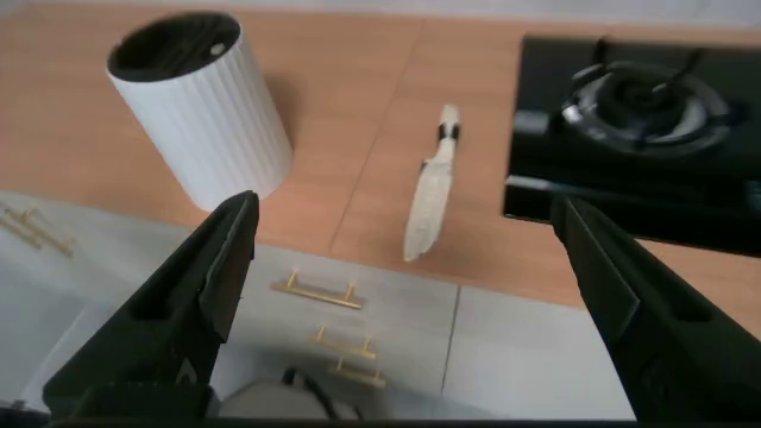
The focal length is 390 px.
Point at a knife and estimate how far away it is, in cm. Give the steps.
Position in the image: (434, 182)
Edges: (419, 180), (450, 188)
Span in pixels = √((450 - 419)² + (188 - 180)²) = 32 px
Physical span ≈ 4.1 cm
Depth = focal length · physical span / span in pixels = 390 · 4.1 / 32 = 50.0 cm
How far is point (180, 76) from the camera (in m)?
0.372
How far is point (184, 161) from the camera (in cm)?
44.9
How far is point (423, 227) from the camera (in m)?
0.459
